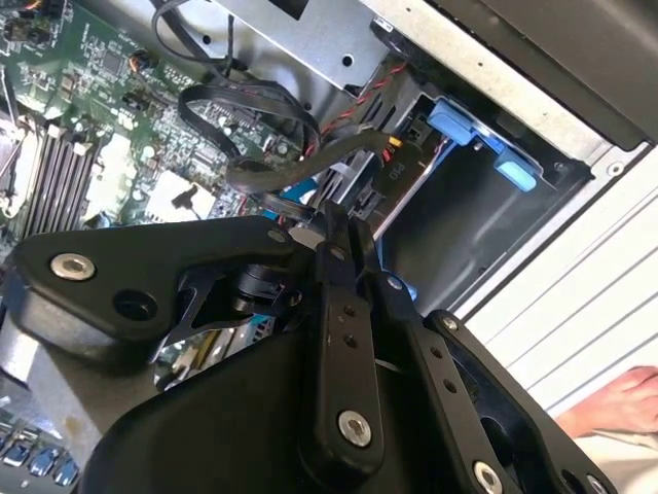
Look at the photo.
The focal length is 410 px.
Input: How far is the point at (86,215) located from the point at (476,309)? Use m. Roughly is fine. Leave out the unit.
Output: 0.32
Input: Which of the point at (142,79) and the point at (393,61) is at the front, depth-wise?
Output: point at (393,61)
Input: I'd like to know which is nearer the camera: the point at (616,102) or the point at (476,309).
Output: point at (616,102)
Input: Order the point at (468,342) and the point at (485,334) by distance to the camera: which is closest?
Output: point at (468,342)
Input: Is the gap between the camera and the point at (86,215) smaller than 0.1 metres? Return a boolean.
Output: false
